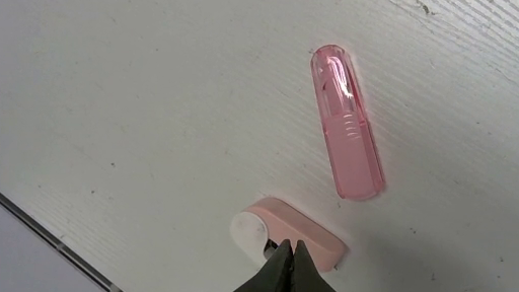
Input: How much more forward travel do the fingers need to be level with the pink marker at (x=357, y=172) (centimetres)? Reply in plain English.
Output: Estimated 7.1 cm.
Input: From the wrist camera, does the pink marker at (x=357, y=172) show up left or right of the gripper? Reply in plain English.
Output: It's right for the pink marker at (x=357, y=172).
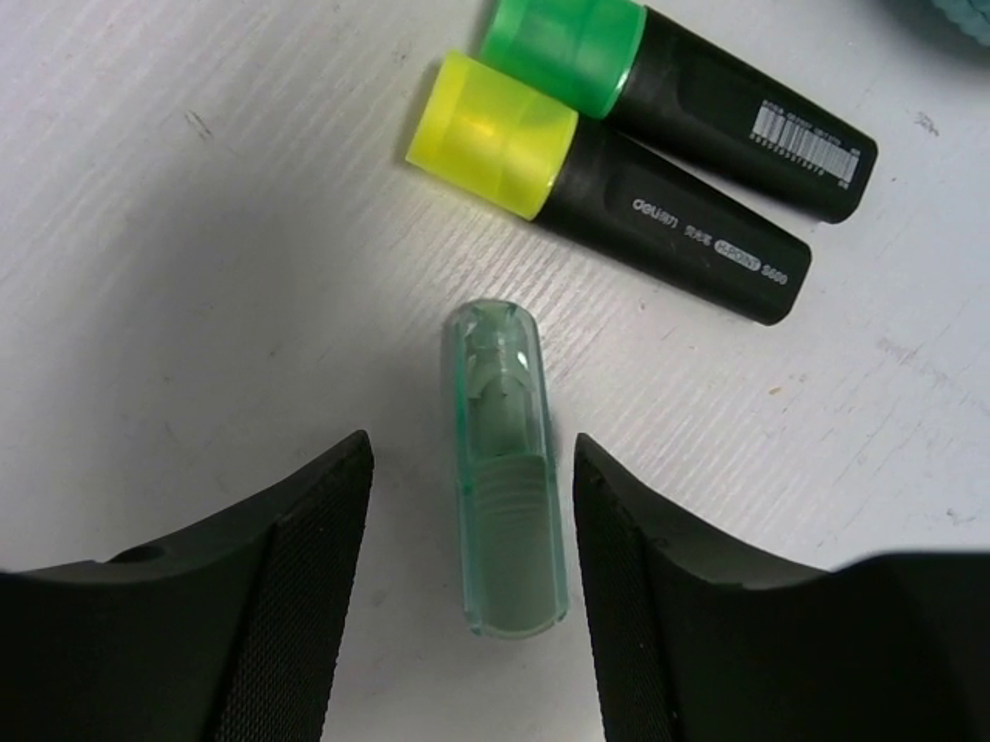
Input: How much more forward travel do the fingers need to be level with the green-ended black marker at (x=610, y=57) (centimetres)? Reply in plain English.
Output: Estimated 5.8 cm.
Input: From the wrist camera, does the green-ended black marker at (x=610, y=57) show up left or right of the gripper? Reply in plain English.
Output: It's right for the green-ended black marker at (x=610, y=57).
